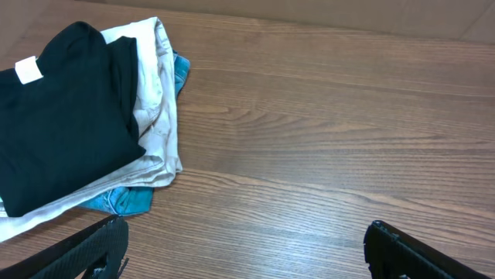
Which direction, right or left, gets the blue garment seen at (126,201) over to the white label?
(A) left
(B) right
(A)
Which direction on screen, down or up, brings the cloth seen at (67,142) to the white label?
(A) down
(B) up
(B)
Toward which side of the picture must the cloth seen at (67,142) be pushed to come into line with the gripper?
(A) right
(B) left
(A)
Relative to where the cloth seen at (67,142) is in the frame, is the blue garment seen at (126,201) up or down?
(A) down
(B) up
(A)
